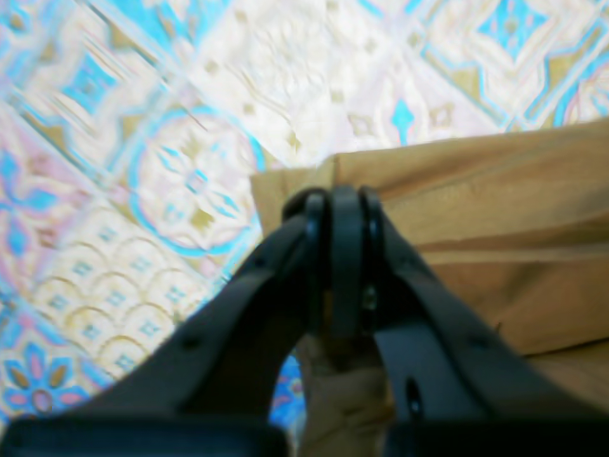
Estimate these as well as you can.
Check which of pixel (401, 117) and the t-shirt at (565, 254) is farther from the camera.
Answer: That's pixel (401, 117).
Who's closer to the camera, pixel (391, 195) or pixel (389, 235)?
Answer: It's pixel (389, 235).
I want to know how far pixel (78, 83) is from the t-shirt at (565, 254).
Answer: approx 12in
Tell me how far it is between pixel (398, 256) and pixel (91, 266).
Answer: That's roughly 9in.
